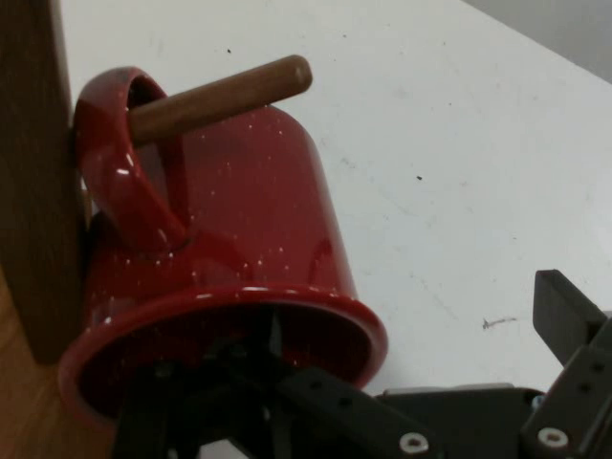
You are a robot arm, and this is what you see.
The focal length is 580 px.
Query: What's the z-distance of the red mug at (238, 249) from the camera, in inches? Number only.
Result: 6.2
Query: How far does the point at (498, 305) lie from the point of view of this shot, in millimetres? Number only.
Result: 317
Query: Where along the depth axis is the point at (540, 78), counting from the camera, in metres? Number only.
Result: 0.444
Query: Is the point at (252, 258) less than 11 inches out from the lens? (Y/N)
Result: Y
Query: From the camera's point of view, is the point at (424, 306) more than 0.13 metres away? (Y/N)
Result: Y
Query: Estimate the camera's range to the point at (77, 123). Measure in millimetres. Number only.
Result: 145
